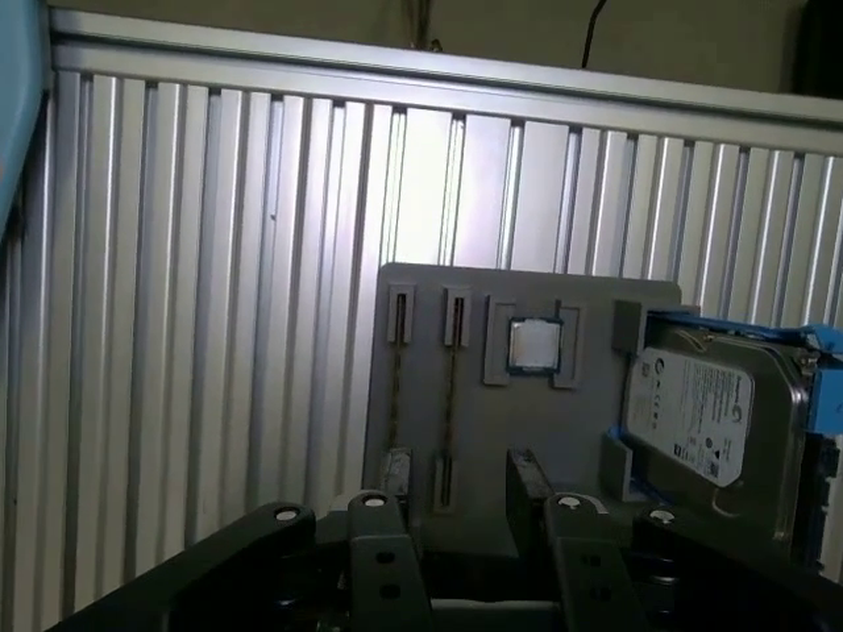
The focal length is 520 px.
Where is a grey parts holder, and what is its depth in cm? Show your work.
Location: (449, 400)
Edges: (369, 403), (617, 421)
Apparent size = sqrt((617 - 369)^2 + (421 - 403)^2) = 249 px
Real size: about 17.0 cm
Distance = focal length * real size / apparent size = 520 * 17.0 / 249 = 35.5 cm
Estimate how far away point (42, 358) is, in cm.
34.2
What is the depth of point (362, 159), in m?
0.341
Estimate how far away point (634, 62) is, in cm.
105.1
